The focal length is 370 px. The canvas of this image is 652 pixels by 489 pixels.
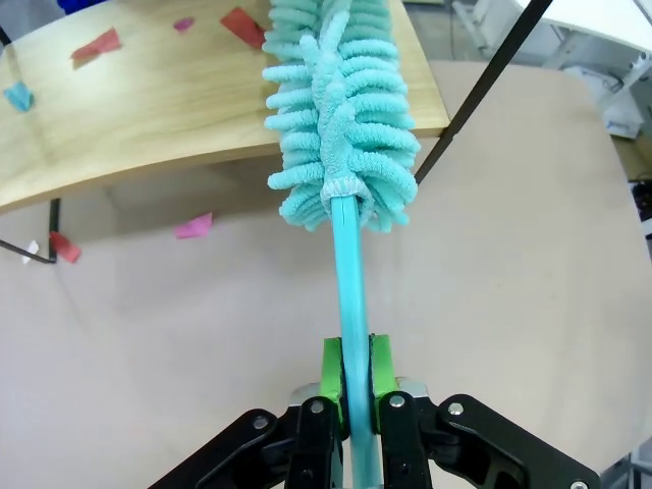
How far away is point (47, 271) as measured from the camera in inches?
13.23

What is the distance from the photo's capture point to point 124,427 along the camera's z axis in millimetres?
310

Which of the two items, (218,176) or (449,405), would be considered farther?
(218,176)

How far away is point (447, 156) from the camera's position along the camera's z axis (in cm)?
41.0

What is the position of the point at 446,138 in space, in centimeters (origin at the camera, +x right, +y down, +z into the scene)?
(8.4, -7.9, 24.4)

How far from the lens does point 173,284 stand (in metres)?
0.349

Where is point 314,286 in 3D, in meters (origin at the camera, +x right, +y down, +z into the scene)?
(-0.014, 0.036, 0.363)

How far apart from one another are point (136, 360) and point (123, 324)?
1.52 inches

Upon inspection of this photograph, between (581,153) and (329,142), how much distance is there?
0.496 meters

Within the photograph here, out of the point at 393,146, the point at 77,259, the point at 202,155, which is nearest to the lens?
the point at 393,146

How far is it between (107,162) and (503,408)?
43.3cm

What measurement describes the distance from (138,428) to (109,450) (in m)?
0.049

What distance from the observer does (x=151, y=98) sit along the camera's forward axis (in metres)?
0.218

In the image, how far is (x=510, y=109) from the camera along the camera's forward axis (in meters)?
0.438

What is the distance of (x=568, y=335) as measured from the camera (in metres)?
0.377

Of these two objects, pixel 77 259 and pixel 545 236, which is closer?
pixel 77 259

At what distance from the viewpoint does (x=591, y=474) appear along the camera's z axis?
63 millimetres
